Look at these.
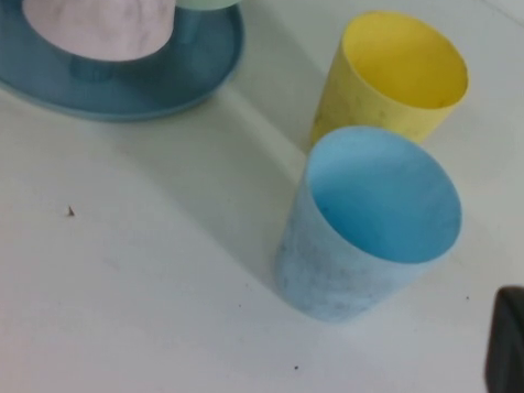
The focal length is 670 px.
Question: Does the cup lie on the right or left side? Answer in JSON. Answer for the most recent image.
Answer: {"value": "right"}

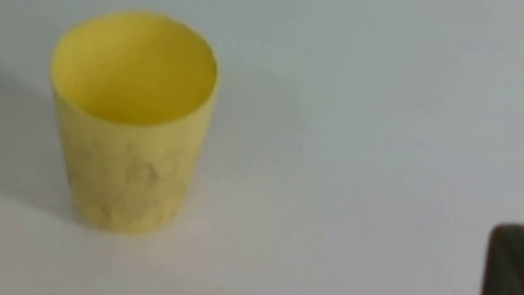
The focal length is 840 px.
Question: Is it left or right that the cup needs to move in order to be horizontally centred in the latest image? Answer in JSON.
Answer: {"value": "right"}

